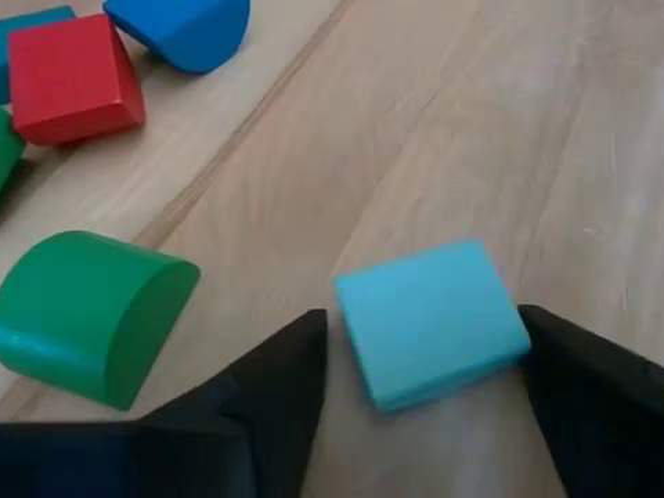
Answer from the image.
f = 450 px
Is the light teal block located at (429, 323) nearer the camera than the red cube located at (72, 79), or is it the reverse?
the light teal block

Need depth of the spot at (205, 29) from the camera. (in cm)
15.0 centimetres

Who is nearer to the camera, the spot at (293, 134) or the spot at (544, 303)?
the spot at (544, 303)

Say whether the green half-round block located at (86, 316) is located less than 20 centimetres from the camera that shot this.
yes

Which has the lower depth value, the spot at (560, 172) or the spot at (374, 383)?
the spot at (374, 383)

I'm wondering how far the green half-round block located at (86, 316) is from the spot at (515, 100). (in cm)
14.0 centimetres

